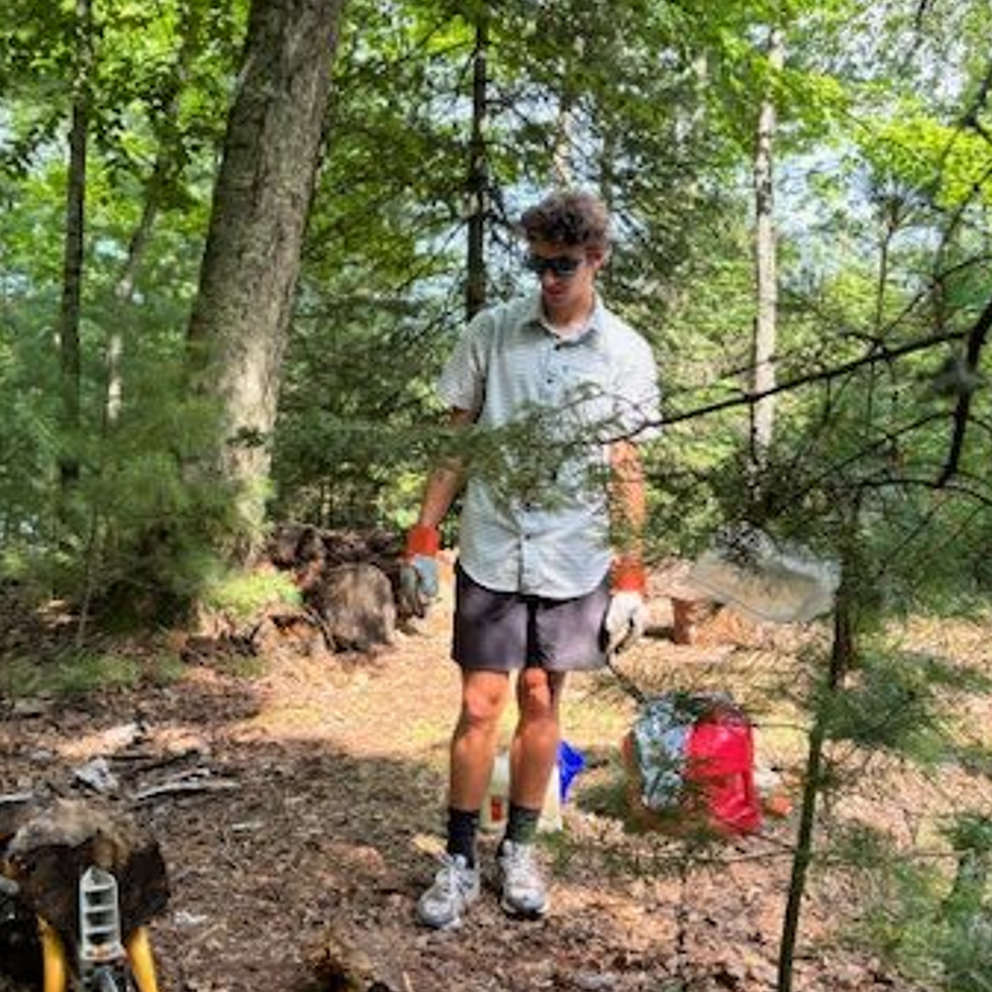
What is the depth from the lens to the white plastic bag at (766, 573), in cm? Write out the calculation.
Edge pixels: (687, 564), (832, 607)
Physical span across the line of sight ≈ 29.3 cm
Apparent span = √((832 − 687)² + (607 − 564)²) = 151 px
Focal length ≈ 1200 px
Distance from the camera = focal length × physical span ÷ apparent span = 1200 × 29.3 ÷ 151 = 232.8 cm
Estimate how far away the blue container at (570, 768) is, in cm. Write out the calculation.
Edge pixels: (575, 745), (564, 804)
Physical span across the line of sight ≈ 24.8 cm
Apparent span = √((575 − 564)² + (804 − 745)²) = 60 px
Distance from the camera = focal length × physical span ÷ apparent span = 1200 × 24.8 ÷ 60 = 496.0 cm
